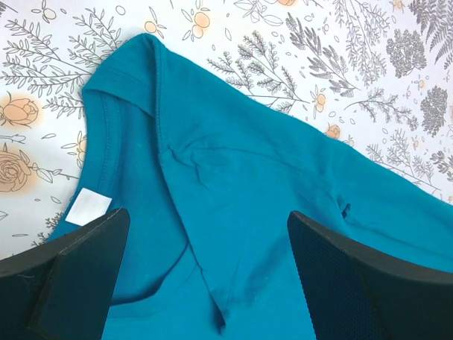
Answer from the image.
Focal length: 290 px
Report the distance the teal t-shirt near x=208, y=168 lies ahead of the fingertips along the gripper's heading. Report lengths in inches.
Approx. 3.1 inches.

